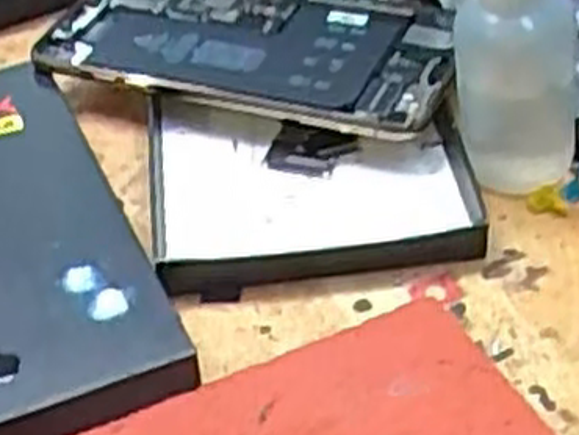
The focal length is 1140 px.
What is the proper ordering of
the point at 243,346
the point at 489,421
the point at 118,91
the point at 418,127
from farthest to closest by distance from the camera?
1. the point at 118,91
2. the point at 418,127
3. the point at 243,346
4. the point at 489,421

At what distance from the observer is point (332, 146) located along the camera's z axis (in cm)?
38.5

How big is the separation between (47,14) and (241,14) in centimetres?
8.8

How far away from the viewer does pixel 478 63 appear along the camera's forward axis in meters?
0.339

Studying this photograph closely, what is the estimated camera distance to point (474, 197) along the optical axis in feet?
1.284

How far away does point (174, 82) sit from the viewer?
403 millimetres

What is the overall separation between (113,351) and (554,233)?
141 millimetres

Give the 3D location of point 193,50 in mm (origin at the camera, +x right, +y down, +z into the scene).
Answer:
(-35, -60, 411)

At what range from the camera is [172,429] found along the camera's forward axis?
1.002 ft

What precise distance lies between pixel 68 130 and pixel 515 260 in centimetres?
16.2

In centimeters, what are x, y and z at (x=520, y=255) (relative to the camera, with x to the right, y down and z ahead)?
(7.0, 1.2, 35.1)

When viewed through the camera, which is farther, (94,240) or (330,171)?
(330,171)

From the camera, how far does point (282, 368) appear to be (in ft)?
1.049

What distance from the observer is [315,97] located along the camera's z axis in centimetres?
38.6

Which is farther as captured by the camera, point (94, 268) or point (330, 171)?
point (330, 171)

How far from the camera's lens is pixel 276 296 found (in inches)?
13.68

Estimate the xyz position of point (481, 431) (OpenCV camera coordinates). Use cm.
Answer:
(5.0, 5.5, 29.8)

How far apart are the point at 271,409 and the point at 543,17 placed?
0.428 feet

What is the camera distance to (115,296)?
1.078 ft

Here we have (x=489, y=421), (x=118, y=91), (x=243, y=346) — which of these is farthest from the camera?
(x=118, y=91)

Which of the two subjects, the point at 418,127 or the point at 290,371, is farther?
the point at 418,127

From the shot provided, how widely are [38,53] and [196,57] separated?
0.067 meters

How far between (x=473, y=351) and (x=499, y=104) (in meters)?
0.078
